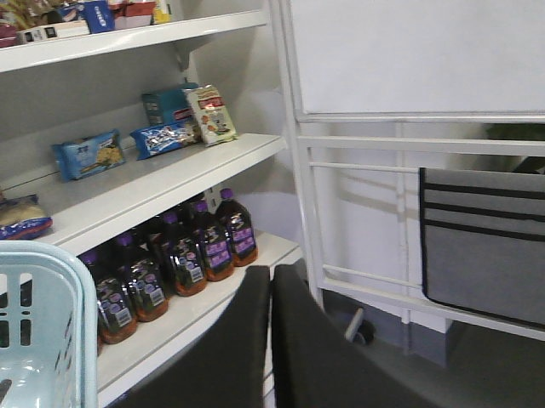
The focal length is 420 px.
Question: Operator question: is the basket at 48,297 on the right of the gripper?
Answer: no

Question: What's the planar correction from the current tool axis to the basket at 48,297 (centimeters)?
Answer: You'd move 17.1 centimeters to the left and 12.4 centimeters down.

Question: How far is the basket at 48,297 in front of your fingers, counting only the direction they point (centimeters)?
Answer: 17.8 centimeters from the fingertips.

